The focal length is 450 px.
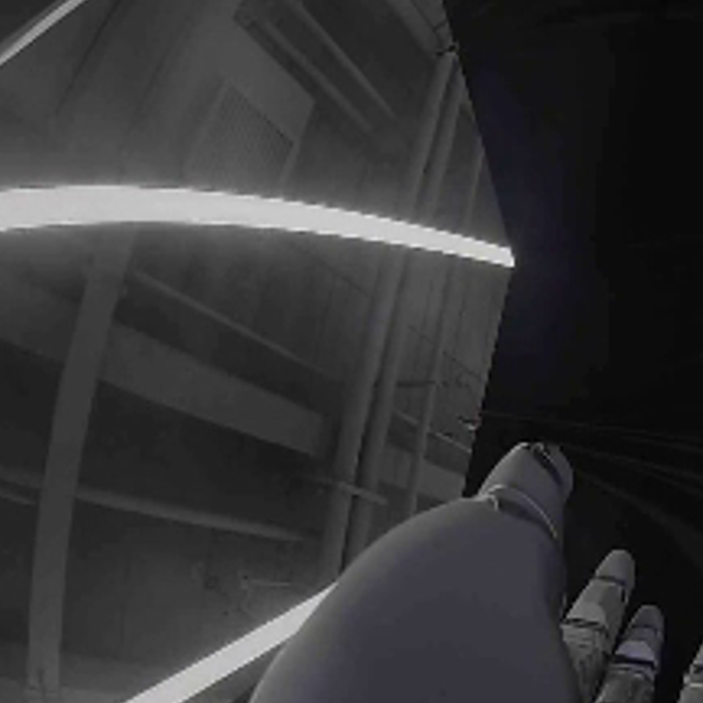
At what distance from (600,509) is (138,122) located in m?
2.523

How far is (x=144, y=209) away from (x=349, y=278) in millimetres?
1478

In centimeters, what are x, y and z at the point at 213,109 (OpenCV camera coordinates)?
(-81.8, -109.0, 244.3)

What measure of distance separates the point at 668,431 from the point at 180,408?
82.19 inches

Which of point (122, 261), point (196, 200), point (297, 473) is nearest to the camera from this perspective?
point (196, 200)

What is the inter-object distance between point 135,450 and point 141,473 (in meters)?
0.100

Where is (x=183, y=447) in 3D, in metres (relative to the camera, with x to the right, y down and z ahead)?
(-0.926, 0.378, 2.387)

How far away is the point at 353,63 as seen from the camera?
2.939 m

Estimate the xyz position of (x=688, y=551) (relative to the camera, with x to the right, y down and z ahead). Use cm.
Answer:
(72.1, 33.3, 72.3)

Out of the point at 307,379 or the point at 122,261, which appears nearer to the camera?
the point at 122,261

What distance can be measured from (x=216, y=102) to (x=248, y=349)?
1134mm

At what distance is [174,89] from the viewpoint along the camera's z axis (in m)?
2.315

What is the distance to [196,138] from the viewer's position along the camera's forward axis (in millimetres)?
2395

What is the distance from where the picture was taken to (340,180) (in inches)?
114.59

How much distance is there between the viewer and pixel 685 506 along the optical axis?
79.7 cm

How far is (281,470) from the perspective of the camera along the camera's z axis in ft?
8.708

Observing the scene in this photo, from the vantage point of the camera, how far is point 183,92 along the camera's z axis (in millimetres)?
2346

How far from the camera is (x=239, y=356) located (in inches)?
98.88

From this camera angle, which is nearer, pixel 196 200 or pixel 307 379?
pixel 196 200

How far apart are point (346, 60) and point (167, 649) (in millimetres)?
3136

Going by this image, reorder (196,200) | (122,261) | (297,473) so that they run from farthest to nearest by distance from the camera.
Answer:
(297,473)
(122,261)
(196,200)

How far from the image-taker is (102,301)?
1.996 m

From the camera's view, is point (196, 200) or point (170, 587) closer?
point (196, 200)
